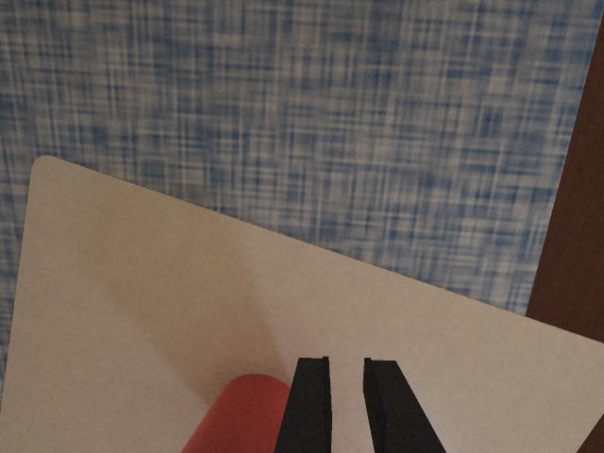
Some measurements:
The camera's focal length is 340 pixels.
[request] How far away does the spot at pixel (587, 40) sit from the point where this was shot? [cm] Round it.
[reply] I'd say 19cm.
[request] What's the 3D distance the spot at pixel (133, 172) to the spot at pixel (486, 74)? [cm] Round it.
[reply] I get 23cm.
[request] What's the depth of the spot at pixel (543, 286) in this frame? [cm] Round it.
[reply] Close to 108cm.
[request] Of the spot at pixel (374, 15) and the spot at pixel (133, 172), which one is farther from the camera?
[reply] The spot at pixel (133, 172).
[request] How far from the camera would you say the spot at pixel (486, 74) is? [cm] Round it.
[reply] The depth is 20cm.
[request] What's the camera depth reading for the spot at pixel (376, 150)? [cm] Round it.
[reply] It's about 21cm away.
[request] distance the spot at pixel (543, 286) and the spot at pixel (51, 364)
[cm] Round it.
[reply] I get 127cm.
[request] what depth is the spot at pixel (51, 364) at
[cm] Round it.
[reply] About 26cm from the camera.
